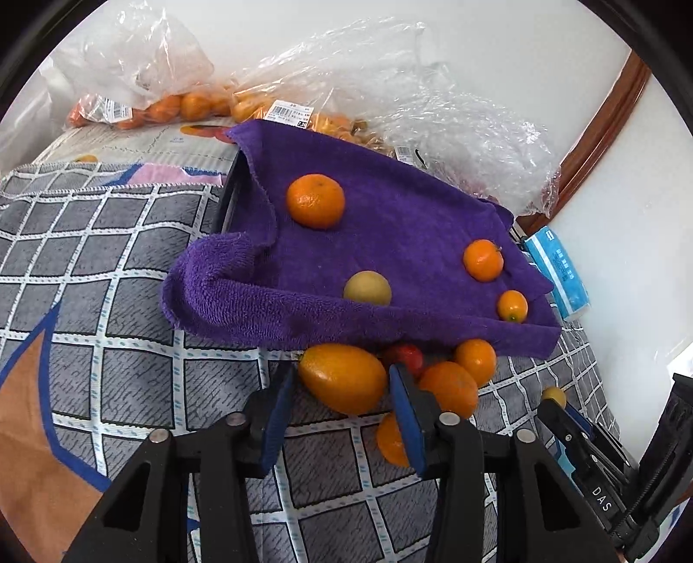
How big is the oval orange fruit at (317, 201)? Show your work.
True size: about 4.0 cm
Opposite edges: (286, 193), (344, 208)
Size in the image = sqrt((344 - 286)^2 + (208 - 193)^2) = 60 px
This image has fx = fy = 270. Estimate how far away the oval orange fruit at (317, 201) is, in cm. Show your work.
Distance from the camera = focal length * true size / size in the image = 270 * 4.0 / 60 = 18.0 cm
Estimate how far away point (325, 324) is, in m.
0.116
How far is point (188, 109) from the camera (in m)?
0.212
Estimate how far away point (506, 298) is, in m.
0.216
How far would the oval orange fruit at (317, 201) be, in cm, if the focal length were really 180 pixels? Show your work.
Distance from the camera = focal length * true size / size in the image = 180 * 4.0 / 60 = 12.0 cm
